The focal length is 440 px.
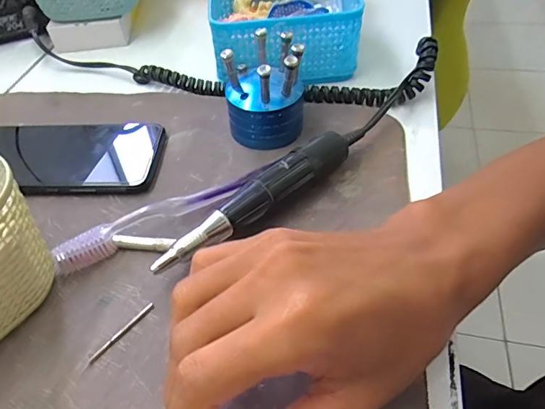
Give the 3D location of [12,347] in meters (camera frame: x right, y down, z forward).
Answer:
(-0.143, 0.079, 0.237)

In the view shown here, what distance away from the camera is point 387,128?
1.152 ft

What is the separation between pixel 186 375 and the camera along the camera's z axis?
0.152 m

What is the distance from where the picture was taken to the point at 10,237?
210mm

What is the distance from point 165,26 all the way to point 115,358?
1.392 feet

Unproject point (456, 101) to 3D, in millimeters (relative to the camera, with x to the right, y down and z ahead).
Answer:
(648, -363, 1609)

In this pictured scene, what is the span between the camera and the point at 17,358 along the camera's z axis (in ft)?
0.763

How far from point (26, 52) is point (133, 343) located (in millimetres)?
387

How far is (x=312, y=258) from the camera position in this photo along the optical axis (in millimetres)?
173

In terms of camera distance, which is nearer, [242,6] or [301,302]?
[301,302]

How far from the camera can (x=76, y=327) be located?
24.4 centimetres

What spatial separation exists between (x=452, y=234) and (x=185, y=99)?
0.263m

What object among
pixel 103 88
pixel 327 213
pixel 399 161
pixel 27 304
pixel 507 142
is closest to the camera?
pixel 27 304

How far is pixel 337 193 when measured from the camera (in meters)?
0.310

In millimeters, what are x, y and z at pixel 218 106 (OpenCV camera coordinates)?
(-46, -83, 376)

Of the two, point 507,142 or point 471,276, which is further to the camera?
point 507,142

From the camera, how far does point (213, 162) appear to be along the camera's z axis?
13.15 inches

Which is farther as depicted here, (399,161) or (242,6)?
(242,6)

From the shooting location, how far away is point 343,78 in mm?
404

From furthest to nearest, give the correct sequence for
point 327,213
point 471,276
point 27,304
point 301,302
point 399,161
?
point 399,161
point 327,213
point 27,304
point 471,276
point 301,302

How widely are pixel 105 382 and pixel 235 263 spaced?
0.333 feet

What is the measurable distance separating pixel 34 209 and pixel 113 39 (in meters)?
0.237

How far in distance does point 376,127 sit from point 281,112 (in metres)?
0.078
